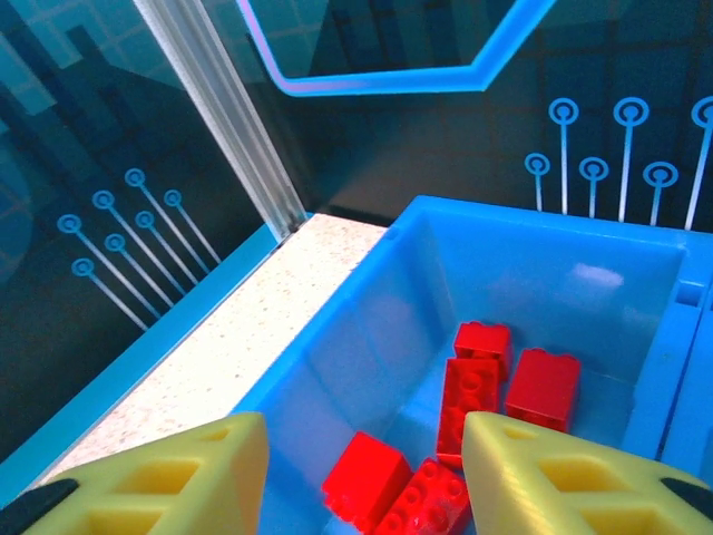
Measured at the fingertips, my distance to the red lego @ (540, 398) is 176 mm.
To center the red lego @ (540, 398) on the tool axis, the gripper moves 97 mm to the right and 93 mm down.
